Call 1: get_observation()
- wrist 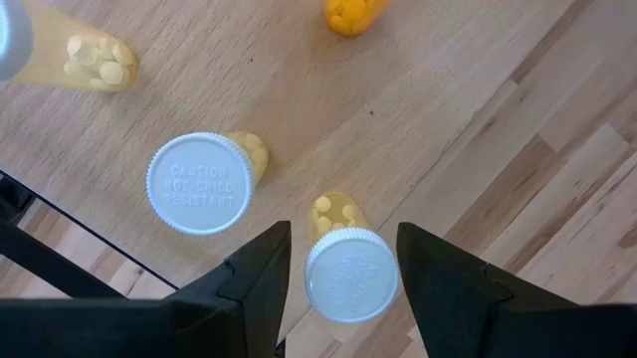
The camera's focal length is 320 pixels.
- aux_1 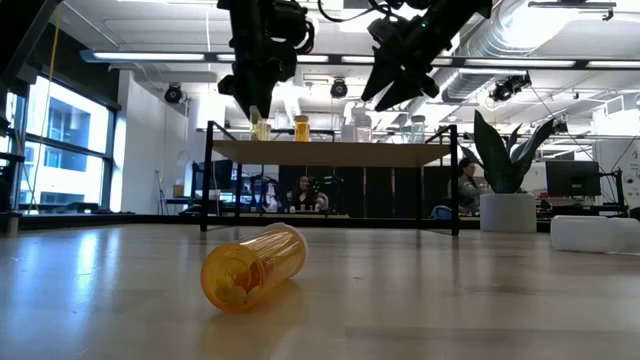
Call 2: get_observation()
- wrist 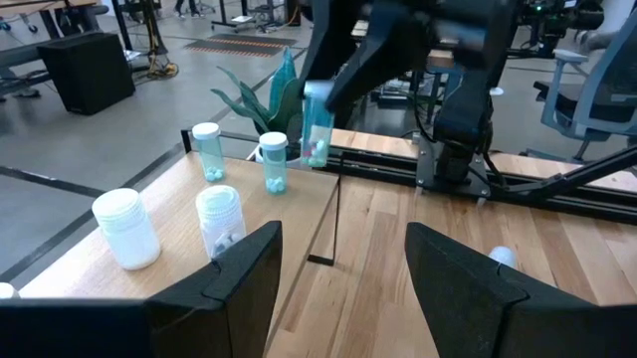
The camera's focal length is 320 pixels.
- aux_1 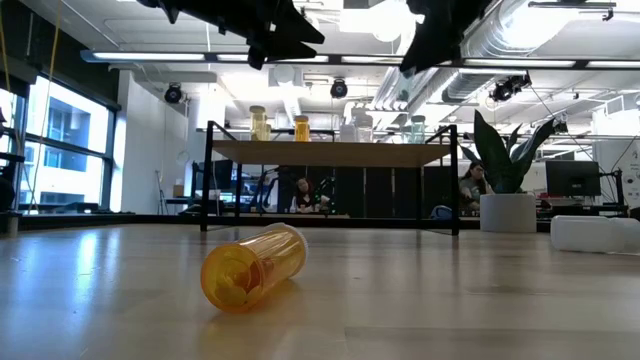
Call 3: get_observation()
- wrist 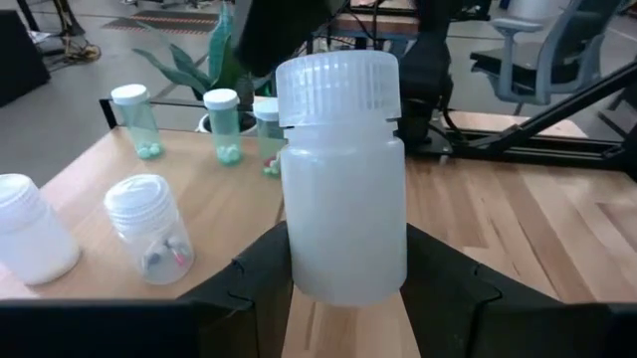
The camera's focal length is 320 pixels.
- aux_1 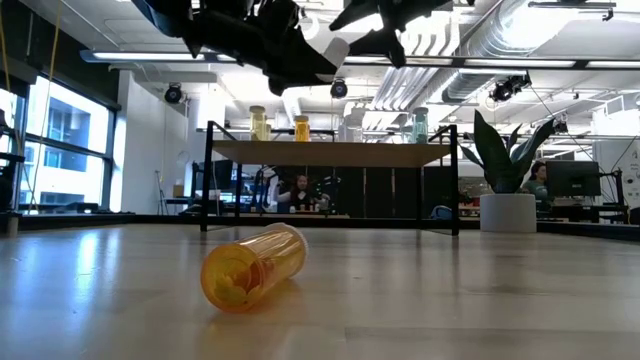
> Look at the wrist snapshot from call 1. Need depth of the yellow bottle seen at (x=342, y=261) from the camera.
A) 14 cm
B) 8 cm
B) 8 cm
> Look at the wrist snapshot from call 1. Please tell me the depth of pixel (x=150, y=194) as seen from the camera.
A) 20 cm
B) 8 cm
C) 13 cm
B) 8 cm
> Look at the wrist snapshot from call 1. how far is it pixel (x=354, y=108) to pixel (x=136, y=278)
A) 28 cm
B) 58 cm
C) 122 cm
A) 28 cm
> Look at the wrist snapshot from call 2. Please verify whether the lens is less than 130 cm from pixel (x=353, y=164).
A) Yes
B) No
A) Yes
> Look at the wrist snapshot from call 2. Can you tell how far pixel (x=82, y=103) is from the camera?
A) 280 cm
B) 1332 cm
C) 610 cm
A) 280 cm
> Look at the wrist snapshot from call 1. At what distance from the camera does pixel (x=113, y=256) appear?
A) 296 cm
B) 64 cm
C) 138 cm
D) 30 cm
D) 30 cm
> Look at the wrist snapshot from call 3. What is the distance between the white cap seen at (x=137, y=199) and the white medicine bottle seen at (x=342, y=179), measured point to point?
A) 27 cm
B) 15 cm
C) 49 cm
B) 15 cm
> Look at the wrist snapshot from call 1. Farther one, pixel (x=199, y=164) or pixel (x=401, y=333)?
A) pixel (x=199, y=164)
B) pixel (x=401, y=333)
B) pixel (x=401, y=333)
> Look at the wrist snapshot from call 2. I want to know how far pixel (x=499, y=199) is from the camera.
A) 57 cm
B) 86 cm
A) 57 cm
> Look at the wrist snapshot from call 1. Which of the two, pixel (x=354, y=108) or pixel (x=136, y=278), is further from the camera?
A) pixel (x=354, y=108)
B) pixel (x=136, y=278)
B) pixel (x=136, y=278)
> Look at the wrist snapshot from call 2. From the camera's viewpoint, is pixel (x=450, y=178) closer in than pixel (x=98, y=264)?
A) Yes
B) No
B) No
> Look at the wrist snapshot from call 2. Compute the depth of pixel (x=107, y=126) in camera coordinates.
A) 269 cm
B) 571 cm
A) 269 cm
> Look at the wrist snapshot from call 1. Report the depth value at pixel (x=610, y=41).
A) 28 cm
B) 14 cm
A) 28 cm
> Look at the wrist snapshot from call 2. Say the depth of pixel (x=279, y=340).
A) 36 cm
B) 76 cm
A) 36 cm
